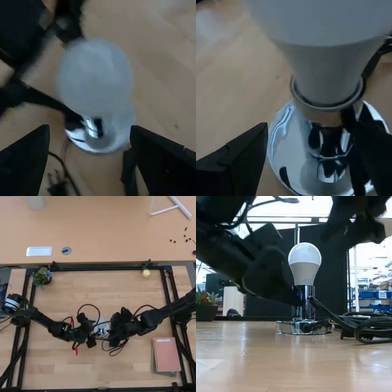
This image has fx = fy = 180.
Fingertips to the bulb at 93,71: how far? about 4 cm
